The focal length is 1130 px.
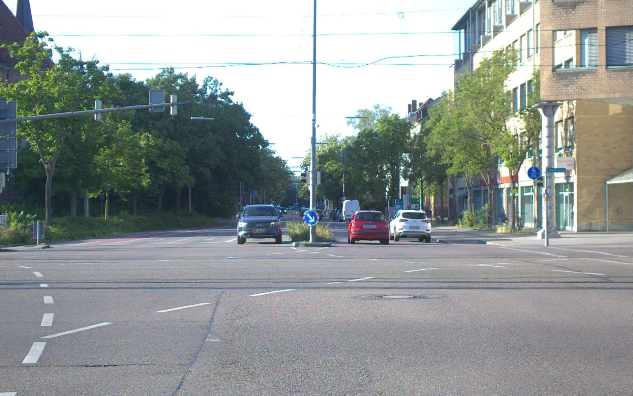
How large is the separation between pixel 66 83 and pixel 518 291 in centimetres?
5528

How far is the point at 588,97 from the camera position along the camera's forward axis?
184 ft

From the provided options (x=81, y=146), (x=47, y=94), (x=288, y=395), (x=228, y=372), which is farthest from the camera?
(x=81, y=146)

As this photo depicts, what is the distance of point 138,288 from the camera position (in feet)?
62.9

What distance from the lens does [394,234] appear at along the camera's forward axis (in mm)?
48051

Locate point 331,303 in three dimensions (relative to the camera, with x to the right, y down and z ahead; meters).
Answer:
(0.25, 1.54, 16.02)

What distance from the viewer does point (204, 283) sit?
785 inches

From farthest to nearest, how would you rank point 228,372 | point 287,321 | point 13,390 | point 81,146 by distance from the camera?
point 81,146 → point 287,321 → point 228,372 → point 13,390

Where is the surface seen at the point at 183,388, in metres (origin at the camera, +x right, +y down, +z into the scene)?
(-1.03, 1.52, 8.88)

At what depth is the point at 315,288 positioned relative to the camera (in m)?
19.1

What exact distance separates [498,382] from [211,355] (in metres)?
2.90

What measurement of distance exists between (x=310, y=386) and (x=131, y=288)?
10819 millimetres

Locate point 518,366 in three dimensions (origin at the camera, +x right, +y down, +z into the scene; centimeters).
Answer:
(177, 148, 982)

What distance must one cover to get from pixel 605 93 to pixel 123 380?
49.6 m

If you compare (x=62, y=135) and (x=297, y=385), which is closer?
(x=297, y=385)

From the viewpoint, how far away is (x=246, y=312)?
48.2 ft

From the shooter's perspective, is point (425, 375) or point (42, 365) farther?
point (42, 365)

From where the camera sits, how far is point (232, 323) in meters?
13.2

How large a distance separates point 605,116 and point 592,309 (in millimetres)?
53414

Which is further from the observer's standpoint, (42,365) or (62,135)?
(62,135)

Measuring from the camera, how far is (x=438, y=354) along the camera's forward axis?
10.5m

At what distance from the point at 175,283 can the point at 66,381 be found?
35.2 ft

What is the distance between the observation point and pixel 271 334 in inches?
477
